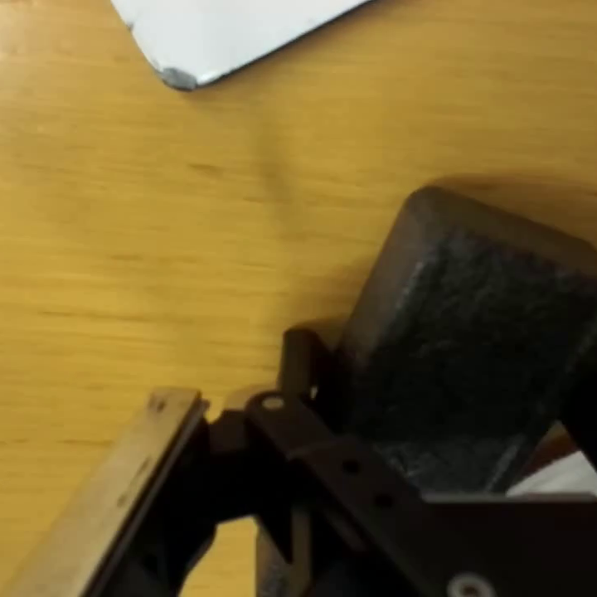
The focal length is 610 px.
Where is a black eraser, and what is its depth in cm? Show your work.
Position in the image: (487, 319)
Edges: (371, 272), (560, 407)
Apparent size = sqrt((560 - 371)**2 + (407 - 272)**2) = 232 px
True size ~ 5.3 cm
Depth = focal length * true size / apparent size = 610 * 5.3 / 232 = 13.9 cm
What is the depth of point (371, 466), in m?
0.093
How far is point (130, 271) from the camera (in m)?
0.154
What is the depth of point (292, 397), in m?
0.122
